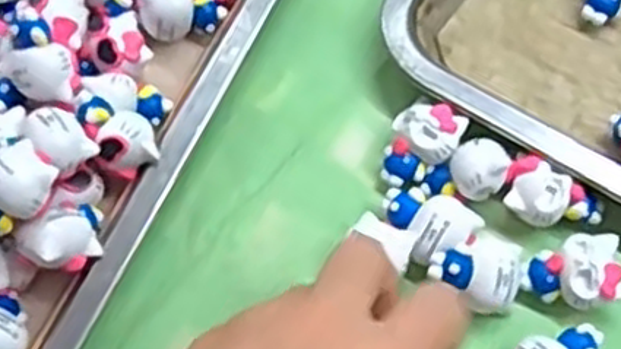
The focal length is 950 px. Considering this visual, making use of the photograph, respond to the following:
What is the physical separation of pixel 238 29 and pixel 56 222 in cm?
10.5

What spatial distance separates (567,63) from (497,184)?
0.069 metres

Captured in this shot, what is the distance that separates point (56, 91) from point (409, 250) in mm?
140

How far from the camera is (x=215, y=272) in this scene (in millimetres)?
349

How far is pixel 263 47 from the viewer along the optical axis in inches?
15.45

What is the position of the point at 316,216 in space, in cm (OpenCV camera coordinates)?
(0.2, 1.6, 35.6)

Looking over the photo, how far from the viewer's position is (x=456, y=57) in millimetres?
381

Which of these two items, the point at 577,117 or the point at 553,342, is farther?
the point at 577,117

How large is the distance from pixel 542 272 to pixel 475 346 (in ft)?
0.115

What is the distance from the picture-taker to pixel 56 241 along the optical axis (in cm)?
32.1

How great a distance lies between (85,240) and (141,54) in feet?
0.278

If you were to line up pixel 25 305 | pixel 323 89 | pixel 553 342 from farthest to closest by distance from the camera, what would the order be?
pixel 323 89, pixel 25 305, pixel 553 342

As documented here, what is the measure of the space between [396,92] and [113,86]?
109 millimetres

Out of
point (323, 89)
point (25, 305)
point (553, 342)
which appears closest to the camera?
point (553, 342)

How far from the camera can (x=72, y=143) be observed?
0.332 meters

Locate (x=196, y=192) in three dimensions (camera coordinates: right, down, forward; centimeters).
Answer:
(-4.3, 0.7, 36.5)

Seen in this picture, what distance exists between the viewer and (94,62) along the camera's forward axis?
14.73 inches

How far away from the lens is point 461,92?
355 mm

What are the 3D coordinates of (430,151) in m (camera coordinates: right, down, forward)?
(0.044, -0.009, 0.348)

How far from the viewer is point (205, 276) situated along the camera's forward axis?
1.144ft

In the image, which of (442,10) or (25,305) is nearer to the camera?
(25,305)

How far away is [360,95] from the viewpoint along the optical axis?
1.240 feet
